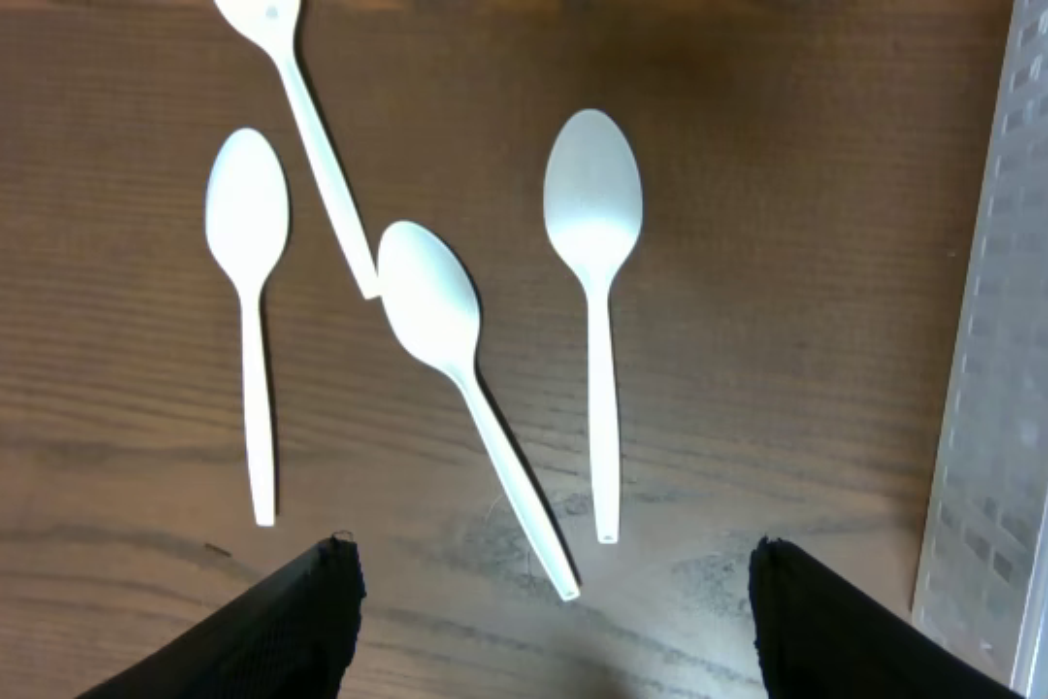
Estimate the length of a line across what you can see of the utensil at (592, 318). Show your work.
Actual size ≈ 15.1 cm
Endpoints: (592, 109), (592, 496)
Apparent size = 496 − 109 = 387 px
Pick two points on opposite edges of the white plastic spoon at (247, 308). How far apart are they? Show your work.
Actual size ≈ 14.1 cm
Endpoints: (247, 129), (247, 461)
Apparent size = 461 − 129 = 332 px
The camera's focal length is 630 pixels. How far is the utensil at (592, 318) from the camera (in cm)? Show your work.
Distance = focal length × actual size ÷ apparent size = 630 × 15.1 ÷ 387 = 24.6 cm
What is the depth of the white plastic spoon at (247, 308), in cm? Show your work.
Distance = focal length × actual size ÷ apparent size = 630 × 14.1 ÷ 332 = 26.8 cm
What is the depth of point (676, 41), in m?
0.231
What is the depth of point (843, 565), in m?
0.246
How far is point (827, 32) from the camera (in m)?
0.223
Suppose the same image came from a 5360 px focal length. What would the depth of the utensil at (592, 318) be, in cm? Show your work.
Distance = focal length × actual size ÷ apparent size = 5360 × 15.1 ÷ 387 = 209.1 cm
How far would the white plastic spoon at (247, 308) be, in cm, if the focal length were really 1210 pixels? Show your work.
Distance = focal length × actual size ÷ apparent size = 1210 × 14.1 ÷ 332 = 51.4 cm
